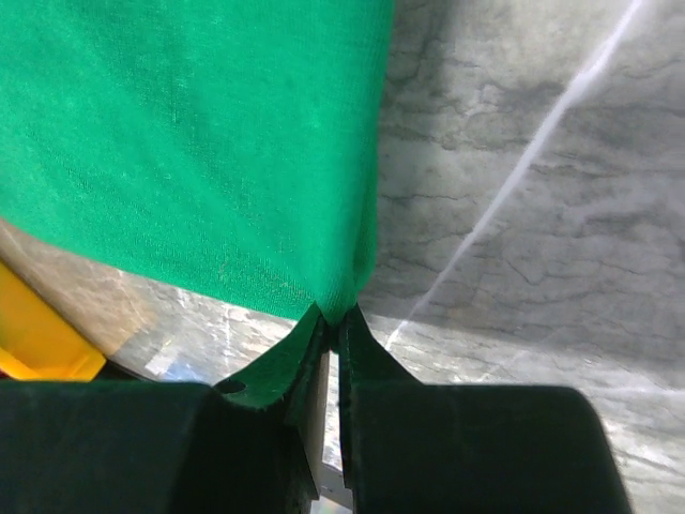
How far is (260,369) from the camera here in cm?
8.4

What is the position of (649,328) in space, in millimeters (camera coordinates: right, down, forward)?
(72, 18, 100)

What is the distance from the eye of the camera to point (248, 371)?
0.084m

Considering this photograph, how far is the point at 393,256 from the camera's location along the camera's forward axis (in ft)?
0.404

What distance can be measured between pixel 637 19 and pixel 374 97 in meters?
0.044

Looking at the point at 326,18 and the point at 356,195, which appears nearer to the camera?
the point at 326,18

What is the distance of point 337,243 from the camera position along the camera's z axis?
0.110 metres

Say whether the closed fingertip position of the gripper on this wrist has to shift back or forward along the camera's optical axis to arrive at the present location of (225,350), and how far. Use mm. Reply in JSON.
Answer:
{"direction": "forward", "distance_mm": 105}

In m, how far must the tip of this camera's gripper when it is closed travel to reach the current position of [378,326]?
0.018

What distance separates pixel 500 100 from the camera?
7.8 cm

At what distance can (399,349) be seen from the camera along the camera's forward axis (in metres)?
0.160

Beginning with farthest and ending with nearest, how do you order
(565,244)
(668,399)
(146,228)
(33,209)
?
(33,209)
(146,228)
(668,399)
(565,244)

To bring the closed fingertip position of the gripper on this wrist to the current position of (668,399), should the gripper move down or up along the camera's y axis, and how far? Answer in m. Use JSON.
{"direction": "down", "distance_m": 0.022}

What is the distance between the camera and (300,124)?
0.093 meters

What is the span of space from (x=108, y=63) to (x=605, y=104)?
0.366 ft

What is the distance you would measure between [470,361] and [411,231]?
0.195 ft

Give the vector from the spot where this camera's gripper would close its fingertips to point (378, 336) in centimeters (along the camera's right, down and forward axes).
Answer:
(1.6, 1.3, 1.1)

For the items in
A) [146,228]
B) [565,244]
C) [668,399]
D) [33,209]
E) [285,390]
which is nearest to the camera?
[285,390]

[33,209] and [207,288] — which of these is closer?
[207,288]

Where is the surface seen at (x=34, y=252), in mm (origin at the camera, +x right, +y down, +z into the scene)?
(-218, -2, 286)

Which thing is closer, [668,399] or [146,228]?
[668,399]

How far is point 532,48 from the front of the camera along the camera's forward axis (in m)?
0.069

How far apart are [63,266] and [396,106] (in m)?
0.282

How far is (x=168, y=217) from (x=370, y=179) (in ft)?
0.264

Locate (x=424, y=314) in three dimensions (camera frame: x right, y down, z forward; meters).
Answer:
(0.024, 0.019, 0.137)

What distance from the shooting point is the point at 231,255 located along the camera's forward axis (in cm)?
14.5

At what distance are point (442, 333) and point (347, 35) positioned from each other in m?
0.097
